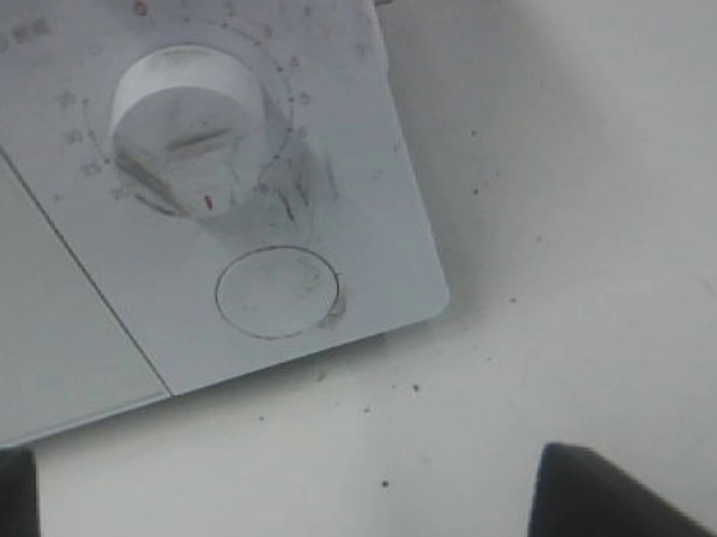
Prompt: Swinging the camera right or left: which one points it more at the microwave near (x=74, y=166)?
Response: Left.

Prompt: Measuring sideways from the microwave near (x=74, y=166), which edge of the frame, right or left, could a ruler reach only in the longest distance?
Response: Right.

